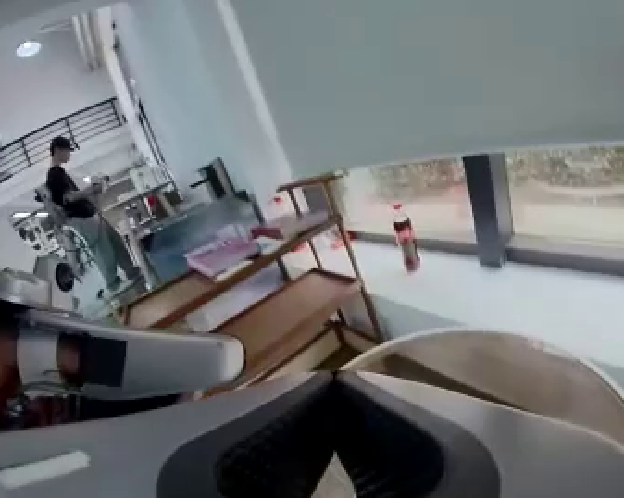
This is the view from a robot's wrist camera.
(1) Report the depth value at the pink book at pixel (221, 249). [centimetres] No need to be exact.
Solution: 86cm
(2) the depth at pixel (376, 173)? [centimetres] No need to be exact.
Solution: 121cm
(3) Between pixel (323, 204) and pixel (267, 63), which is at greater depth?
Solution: Pixel (323, 204)
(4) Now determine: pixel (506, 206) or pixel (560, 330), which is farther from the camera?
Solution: Pixel (506, 206)
